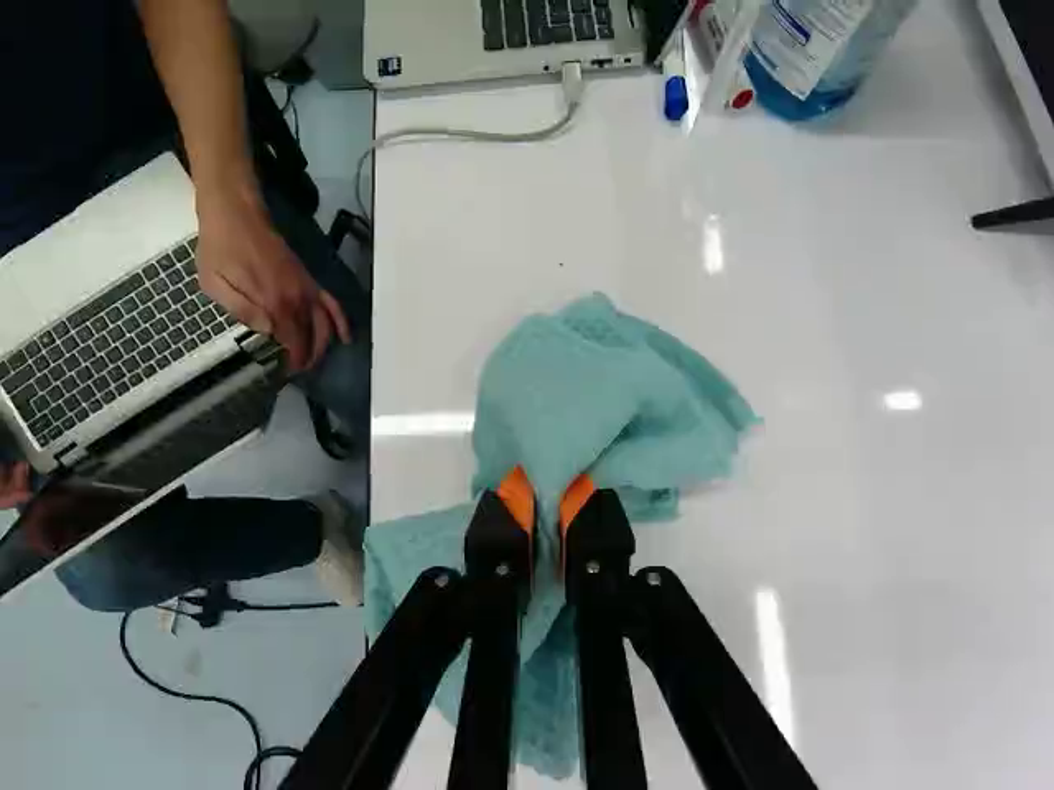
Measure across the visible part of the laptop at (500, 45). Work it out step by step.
Real span ≈ 21.6 cm
Endpoints: (364, 45), (643, 45)
Span in the image = 643 - 364 = 279 px
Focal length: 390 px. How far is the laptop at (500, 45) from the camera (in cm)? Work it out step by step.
Distance = focal length · real span / span in the image = 390 · 21.6 / 279 = 30.2 cm
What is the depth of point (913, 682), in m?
0.222
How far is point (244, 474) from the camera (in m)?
0.995
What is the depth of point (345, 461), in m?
0.994
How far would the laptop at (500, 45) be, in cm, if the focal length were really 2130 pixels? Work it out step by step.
Distance = focal length · real span / span in the image = 2130 · 21.6 / 279 = 164.9 cm
